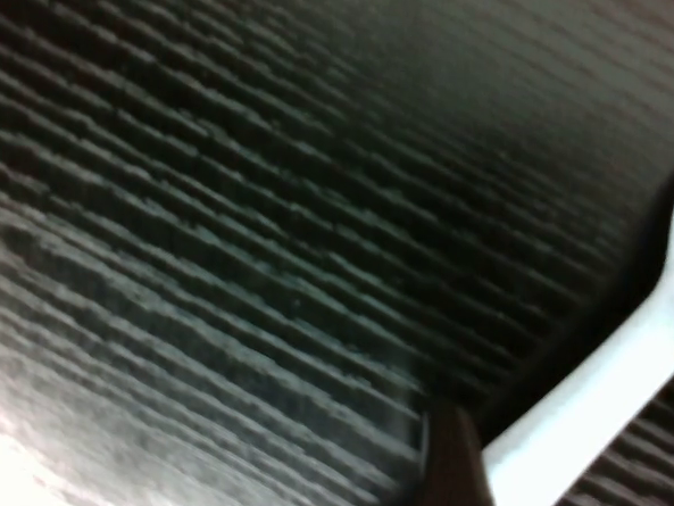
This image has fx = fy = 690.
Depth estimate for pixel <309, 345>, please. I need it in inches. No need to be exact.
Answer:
5
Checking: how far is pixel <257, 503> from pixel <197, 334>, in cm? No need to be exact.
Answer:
4
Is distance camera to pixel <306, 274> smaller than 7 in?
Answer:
Yes.
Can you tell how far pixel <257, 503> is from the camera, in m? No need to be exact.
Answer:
0.14
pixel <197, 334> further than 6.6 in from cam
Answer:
No.
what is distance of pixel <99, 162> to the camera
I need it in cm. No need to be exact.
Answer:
13
